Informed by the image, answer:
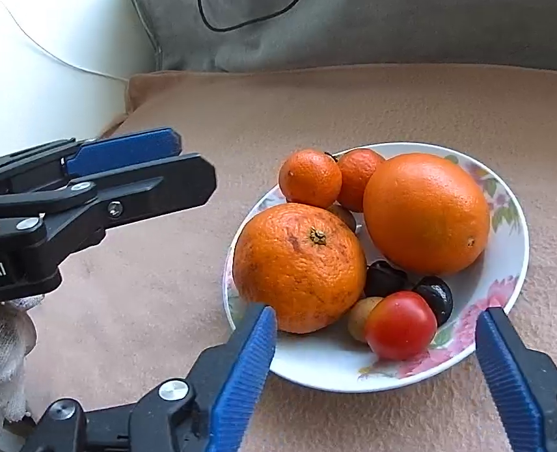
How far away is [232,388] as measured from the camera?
8.3 centimetres

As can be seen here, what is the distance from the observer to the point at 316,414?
0.635 ft

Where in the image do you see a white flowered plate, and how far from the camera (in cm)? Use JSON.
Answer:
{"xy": [512, 255], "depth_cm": 18.0}

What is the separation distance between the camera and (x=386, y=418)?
17.6 cm

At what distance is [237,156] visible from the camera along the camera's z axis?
39.3cm

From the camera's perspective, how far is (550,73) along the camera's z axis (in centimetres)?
28.3

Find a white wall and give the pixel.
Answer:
(42, 13)

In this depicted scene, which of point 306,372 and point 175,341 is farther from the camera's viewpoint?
point 175,341

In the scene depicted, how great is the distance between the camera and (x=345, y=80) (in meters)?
0.403

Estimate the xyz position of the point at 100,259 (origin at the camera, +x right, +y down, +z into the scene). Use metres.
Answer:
(-0.177, 0.033, 0.367)

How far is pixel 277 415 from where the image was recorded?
20.2 cm

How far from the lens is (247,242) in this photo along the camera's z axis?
8.09 inches

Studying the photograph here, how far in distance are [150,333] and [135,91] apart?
43.8 cm

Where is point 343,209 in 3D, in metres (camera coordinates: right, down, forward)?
(0.042, -0.011, 0.258)

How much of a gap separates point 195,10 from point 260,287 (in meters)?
0.438

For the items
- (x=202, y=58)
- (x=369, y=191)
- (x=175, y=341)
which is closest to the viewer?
(x=369, y=191)

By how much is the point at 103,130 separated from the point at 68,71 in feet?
0.360

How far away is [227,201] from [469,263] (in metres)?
0.218

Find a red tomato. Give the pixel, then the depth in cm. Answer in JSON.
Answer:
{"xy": [399, 316], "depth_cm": 16.8}

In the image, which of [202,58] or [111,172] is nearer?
[111,172]
